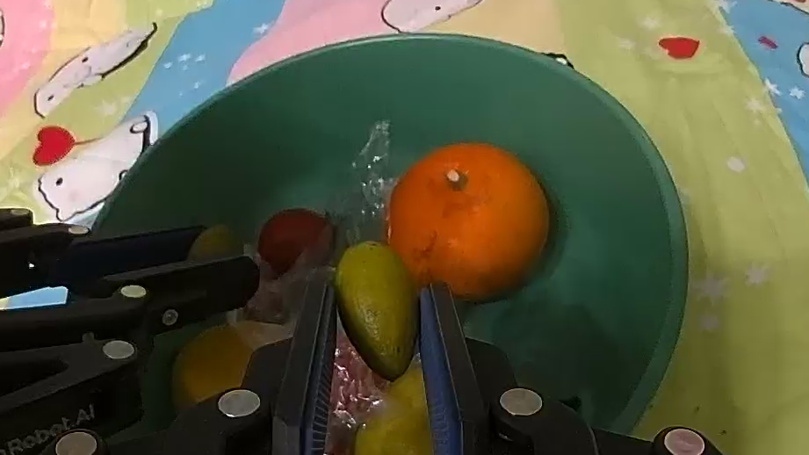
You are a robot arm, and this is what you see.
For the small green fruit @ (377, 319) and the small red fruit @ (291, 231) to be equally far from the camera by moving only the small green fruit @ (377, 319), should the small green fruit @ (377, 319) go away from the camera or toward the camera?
away from the camera
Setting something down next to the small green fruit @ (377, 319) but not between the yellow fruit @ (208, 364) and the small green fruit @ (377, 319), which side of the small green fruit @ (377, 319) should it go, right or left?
right
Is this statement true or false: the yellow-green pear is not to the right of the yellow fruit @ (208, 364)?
false
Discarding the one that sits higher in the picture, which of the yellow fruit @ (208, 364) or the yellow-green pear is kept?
the yellow-green pear
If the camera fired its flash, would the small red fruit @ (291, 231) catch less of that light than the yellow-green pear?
yes
